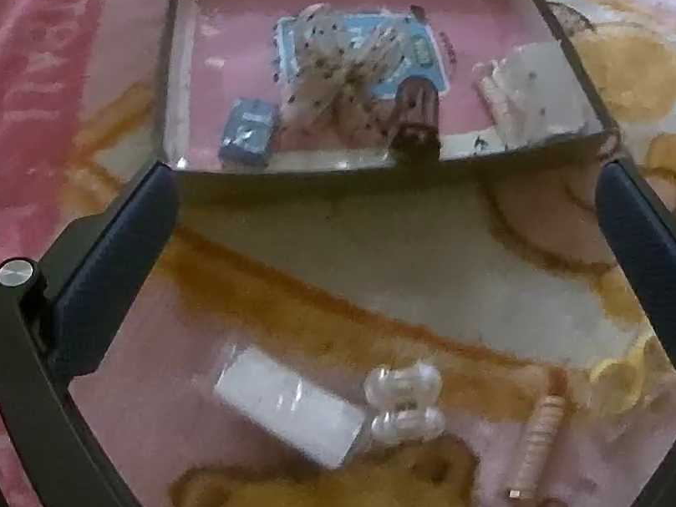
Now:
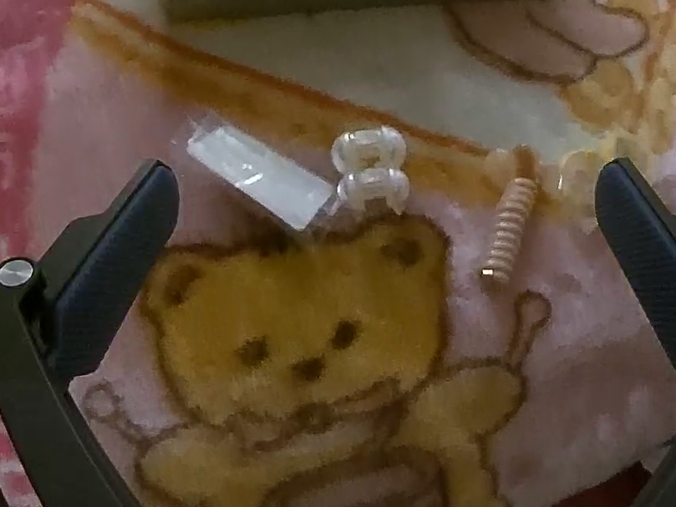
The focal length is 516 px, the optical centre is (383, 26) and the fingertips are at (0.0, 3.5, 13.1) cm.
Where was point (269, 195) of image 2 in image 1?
[300, 431]
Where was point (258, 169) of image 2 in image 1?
[287, 401]
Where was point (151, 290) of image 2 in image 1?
[184, 506]
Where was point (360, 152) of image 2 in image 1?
[396, 394]
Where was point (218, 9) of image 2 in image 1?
[233, 194]
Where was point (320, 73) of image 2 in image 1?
[347, 276]
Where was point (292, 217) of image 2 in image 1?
[324, 454]
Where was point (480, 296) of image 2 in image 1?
out of view
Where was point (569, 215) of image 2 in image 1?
[594, 425]
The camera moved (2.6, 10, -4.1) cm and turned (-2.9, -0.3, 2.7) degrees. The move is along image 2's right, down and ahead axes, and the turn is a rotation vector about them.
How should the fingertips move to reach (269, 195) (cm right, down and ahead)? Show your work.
Match in image 1: (300, 431)
Lens distortion: too large to triangulate
Estimated depth: about 23.0 cm
Right of the camera: about -5.4 cm
Down from the camera: about 7.9 cm
Offset = (right, down, depth) - fingertips = (-5.4, 7.9, 23.0) - (0.0, 3.5, 13.1) = (-5.4, 4.4, 9.9) cm
Would the fingertips close on that exact spot? no
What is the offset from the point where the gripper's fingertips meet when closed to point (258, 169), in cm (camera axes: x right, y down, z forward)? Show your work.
Match in image 1: (287, 401)
Lens distortion: too large to triangulate
Estimated depth: about 24.0 cm
Right of the camera: about -6.1 cm
Down from the camera: about 7.0 cm
Offset = (right, down, depth) - fingertips = (-6.1, 7.0, 24.0) - (0.0, 3.5, 13.1) = (-6.1, 3.5, 10.9) cm
Would the fingertips close on that exact spot? no
